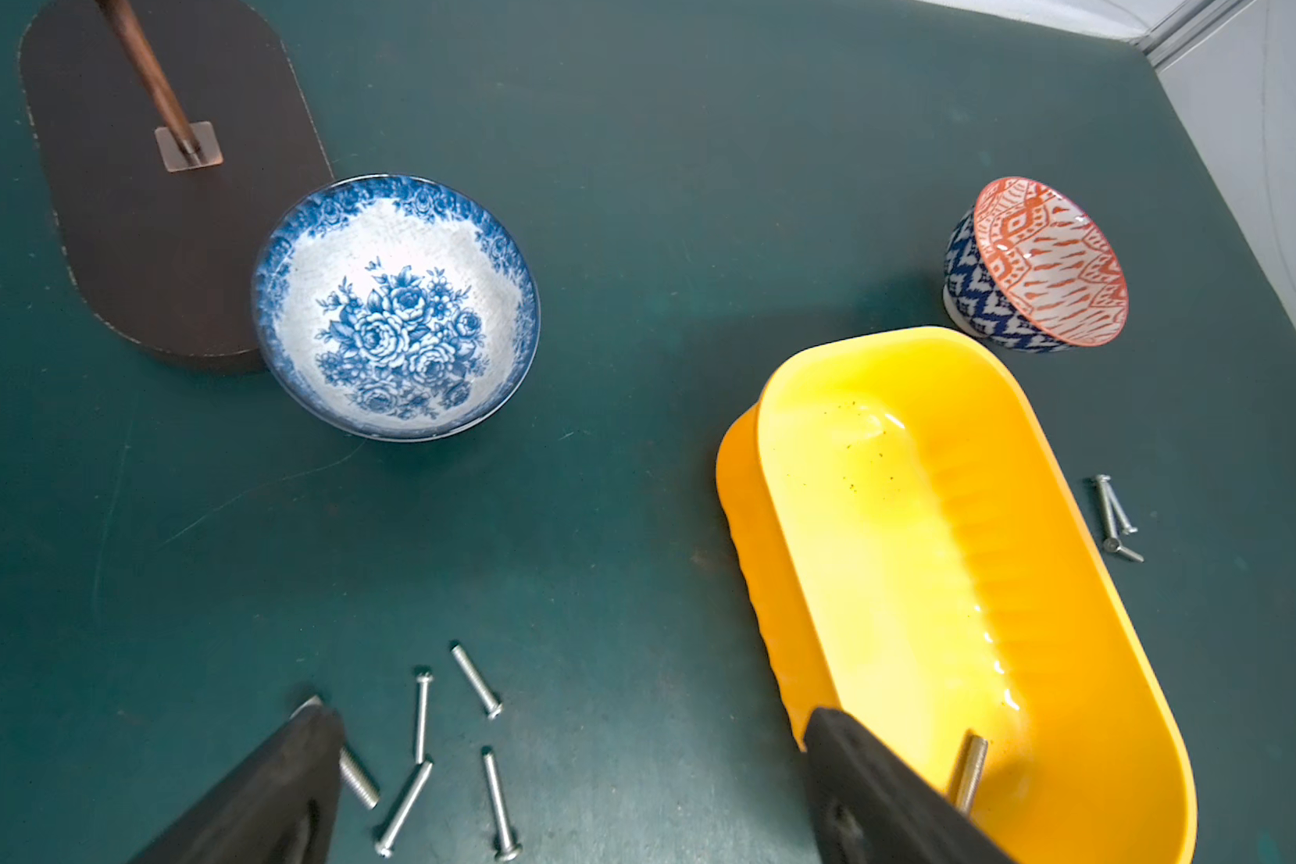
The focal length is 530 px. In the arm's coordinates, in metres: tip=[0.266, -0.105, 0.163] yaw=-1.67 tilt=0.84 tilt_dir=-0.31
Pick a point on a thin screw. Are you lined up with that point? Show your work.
Thin screw: at (459, 655)
Where the gripper would land if lowered vertically: (497, 683)
Error right in the picture ≈ -0.017 m
Error up in the picture ≈ 0.011 m
Picture right, in the arm's axes = (cos(yaw), sin(yaw)) = (cos(-1.67), sin(-1.67)) = (-0.099, -0.995)
Picture up, in the arm's axes = (-sin(yaw), cos(yaw)) = (0.995, -0.099)
Move = error right * picture right + error up * picture up = -0.017 * (-0.099, -0.995) + 0.011 * (0.995, -0.099) = (0.013, 0.016) m
Goal = tip + move = (0.266, -0.105) + (0.013, 0.016) = (0.279, -0.089) m
Length of the move = sqrt(0.013^2 + 0.016^2) = 0.021 m
Lined up (within 0.02 m)? 0.021 >= 0.02, so no
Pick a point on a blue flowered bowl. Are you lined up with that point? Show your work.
Blue flowered bowl: at (397, 306)
Where the gripper would land if lowered vertically: (497, 683)
Error right in the picture ≈ -0.059 m
Error up in the picture ≈ 0.165 m
Picture right, in the arm's axes = (cos(yaw), sin(yaw)) = (cos(-1.67), sin(-1.67)) = (-0.099, -0.995)
Picture up, in the arm's axes = (-sin(yaw), cos(yaw)) = (0.995, -0.099)
Move = error right * picture right + error up * picture up = -0.059 * (-0.099, -0.995) + 0.165 * (0.995, -0.099) = (0.170, 0.042) m
Goal = tip + move = (0.266, -0.105) + (0.170, 0.042) = (0.436, -0.063) m
Length of the move = sqrt(0.170^2 + 0.042^2) = 0.175 m
Lined up (within 0.02 m)? 0.175 >= 0.02, so no
